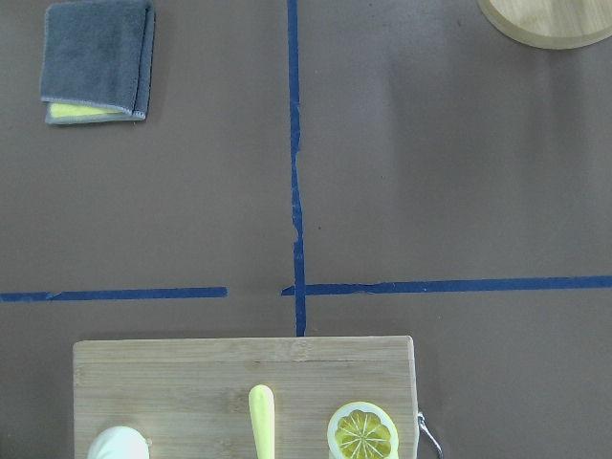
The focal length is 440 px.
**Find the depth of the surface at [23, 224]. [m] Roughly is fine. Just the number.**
0.48

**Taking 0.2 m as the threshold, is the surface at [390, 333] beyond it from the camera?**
yes

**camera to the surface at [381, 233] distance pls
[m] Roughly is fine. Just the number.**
0.40

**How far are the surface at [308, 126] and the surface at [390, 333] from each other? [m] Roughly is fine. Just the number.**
0.21

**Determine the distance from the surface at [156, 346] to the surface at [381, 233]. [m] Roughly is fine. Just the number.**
0.24

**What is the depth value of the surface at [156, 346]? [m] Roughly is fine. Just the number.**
0.42

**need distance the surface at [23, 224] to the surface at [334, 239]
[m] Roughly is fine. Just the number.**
0.34

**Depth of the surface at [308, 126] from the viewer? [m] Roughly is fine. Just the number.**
0.42

